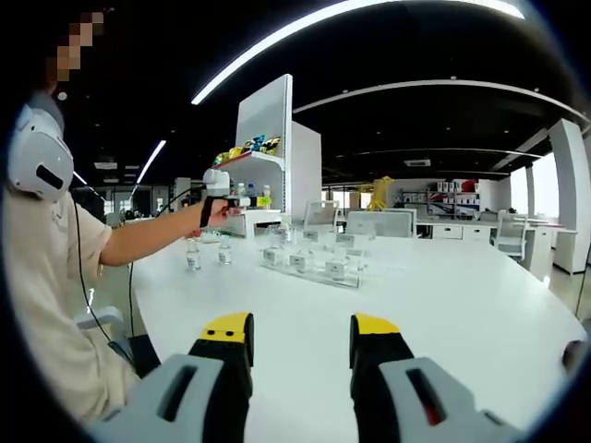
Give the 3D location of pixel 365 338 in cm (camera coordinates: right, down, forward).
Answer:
(3.0, 5.5, 7.8)

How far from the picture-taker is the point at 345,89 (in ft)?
7.289

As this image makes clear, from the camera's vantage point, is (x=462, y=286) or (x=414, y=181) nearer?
(x=462, y=286)

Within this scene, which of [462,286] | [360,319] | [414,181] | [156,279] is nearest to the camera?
[360,319]

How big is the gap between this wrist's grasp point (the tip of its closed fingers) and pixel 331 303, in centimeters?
24.3

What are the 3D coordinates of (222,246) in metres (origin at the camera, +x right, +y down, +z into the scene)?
(-0.258, 0.079, 0.588)

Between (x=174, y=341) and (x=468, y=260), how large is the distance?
832mm

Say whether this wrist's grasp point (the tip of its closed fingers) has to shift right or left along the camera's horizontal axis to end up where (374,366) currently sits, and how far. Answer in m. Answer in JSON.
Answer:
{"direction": "right", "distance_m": 0.017}

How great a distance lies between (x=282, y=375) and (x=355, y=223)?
3.983 ft

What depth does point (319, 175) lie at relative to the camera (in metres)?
3.887

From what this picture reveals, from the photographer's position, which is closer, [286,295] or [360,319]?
[360,319]

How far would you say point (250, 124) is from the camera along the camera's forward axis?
160.9 cm

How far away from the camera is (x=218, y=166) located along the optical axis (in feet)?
4.700

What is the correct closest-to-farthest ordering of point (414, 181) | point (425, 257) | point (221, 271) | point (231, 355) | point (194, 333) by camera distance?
point (231, 355) → point (194, 333) → point (221, 271) → point (425, 257) → point (414, 181)

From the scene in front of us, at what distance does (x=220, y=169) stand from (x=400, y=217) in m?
1.400

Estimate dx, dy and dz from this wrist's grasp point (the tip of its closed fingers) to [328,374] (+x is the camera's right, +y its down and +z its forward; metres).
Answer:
(0.017, 0.112, 0.038)

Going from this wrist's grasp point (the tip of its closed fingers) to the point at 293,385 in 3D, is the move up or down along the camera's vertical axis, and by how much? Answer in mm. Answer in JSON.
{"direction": "down", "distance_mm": 113}

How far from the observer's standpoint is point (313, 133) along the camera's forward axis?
371.0 cm

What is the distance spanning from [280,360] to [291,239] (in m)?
0.396

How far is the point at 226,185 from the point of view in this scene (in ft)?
1.643

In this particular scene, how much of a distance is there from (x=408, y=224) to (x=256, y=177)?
3.872ft

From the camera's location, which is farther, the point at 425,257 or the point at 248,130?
the point at 248,130

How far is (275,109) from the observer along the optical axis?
138.5 centimetres

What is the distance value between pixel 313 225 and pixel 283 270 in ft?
6.001

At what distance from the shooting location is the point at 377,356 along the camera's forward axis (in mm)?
62

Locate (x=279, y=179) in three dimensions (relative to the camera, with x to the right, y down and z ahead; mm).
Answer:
(-166, -310, 1379)

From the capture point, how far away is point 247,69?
2.022 metres
